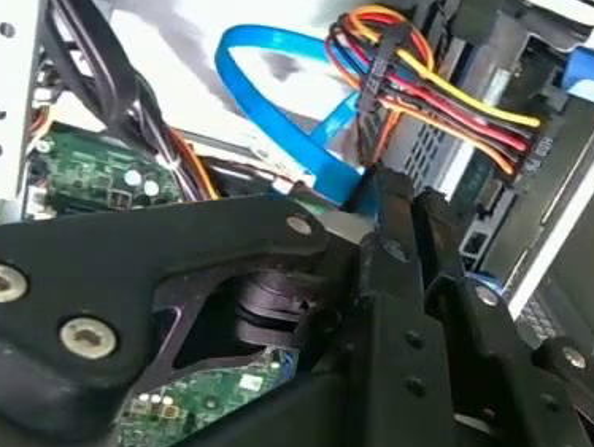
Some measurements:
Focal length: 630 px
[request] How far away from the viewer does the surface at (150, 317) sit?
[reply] I'd say 7.8 centimeters.
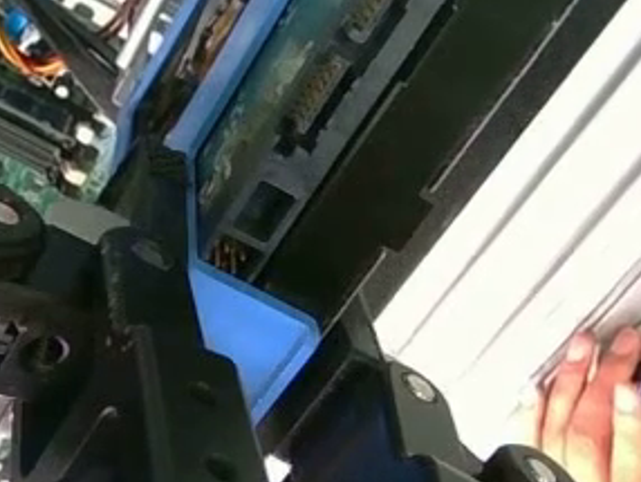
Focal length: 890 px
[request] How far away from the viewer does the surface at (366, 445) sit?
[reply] I'd say 11.8 centimeters.
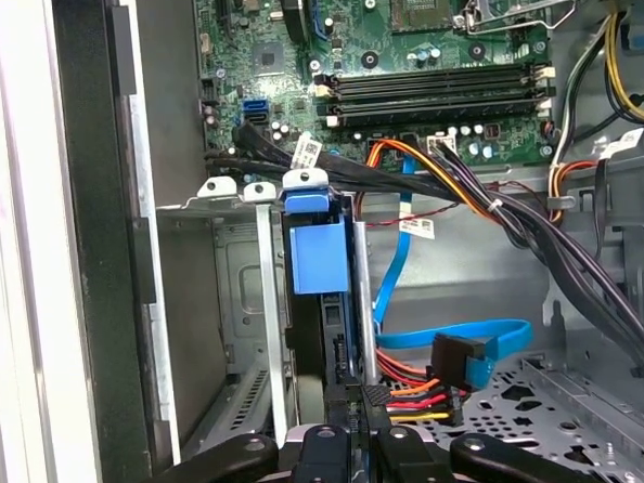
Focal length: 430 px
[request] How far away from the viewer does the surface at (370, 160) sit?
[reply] I'd say 26.5 centimeters.
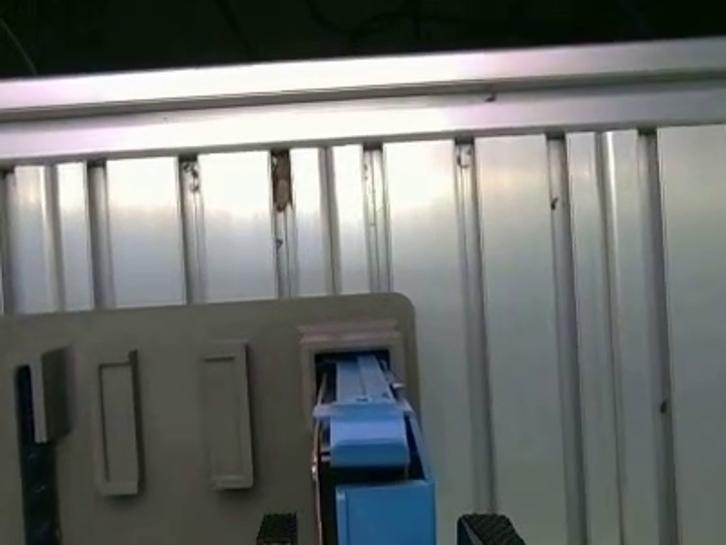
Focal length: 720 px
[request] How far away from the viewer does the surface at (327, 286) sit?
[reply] I'd say 31.1 centimeters.
